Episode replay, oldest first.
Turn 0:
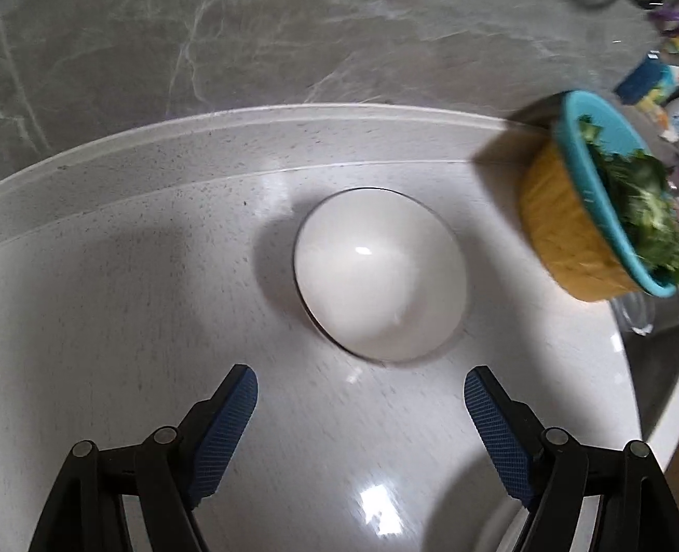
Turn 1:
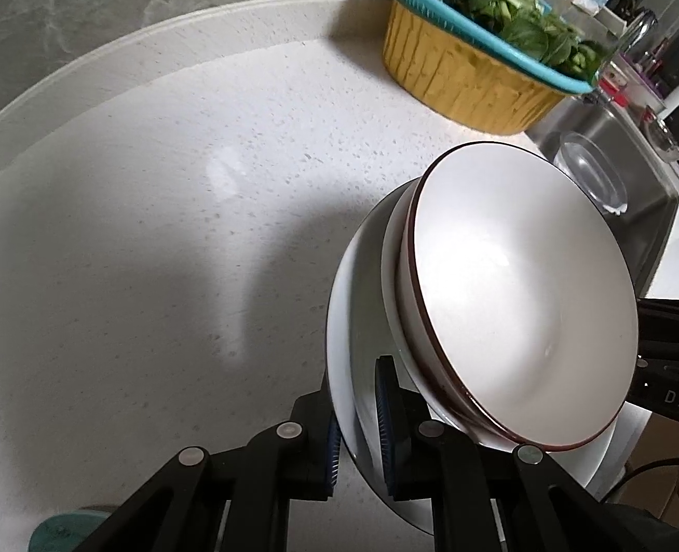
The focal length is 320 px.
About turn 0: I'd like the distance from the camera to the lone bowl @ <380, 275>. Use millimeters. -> Approx. 238 mm
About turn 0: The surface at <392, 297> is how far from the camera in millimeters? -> Approx. 236 mm
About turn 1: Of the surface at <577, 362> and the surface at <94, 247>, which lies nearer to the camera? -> The surface at <577, 362>
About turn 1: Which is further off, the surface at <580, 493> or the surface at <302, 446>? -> The surface at <302, 446>
